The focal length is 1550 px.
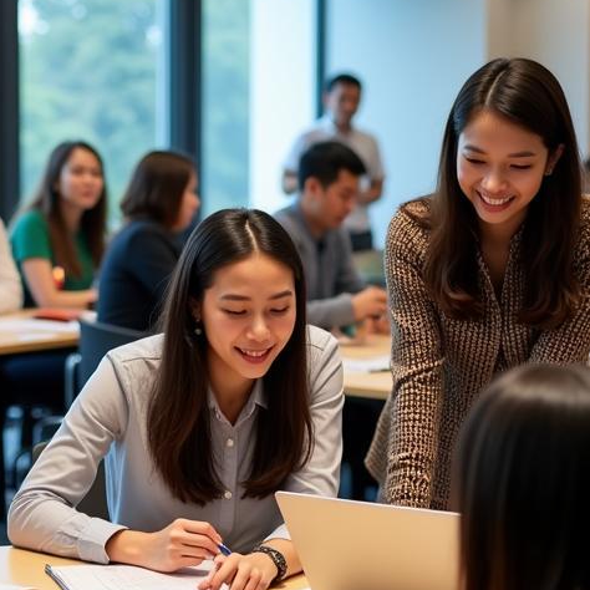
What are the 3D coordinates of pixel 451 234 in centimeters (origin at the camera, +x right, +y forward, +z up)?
(28, 279, 11)

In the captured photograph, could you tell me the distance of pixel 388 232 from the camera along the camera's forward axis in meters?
2.91

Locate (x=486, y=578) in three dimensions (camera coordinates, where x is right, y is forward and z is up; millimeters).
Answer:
(161, 1313, -239)

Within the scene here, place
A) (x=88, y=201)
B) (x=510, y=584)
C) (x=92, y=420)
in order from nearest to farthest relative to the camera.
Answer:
1. (x=510, y=584)
2. (x=92, y=420)
3. (x=88, y=201)

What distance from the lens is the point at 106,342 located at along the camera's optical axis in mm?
4410

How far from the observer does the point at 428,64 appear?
8.98 m

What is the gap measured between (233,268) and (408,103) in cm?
660

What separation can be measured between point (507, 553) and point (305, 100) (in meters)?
8.14

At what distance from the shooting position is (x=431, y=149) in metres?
9.09

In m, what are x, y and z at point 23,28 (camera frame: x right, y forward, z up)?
(-1.36, 7.72, 1.33)

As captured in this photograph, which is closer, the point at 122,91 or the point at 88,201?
the point at 88,201

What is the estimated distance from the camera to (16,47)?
765 cm

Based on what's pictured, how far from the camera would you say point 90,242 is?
20.8 feet

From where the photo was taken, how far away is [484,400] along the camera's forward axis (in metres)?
1.34

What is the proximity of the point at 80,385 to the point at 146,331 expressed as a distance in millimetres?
490

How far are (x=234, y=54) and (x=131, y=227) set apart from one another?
13.4 ft

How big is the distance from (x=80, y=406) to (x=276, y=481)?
366 millimetres

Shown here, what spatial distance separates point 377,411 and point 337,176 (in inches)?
37.4

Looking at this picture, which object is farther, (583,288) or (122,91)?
(122,91)

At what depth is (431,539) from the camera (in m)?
1.99

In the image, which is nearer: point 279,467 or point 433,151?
point 279,467

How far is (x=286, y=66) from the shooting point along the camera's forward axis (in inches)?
365

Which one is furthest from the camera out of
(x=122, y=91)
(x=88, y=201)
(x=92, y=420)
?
(x=122, y=91)
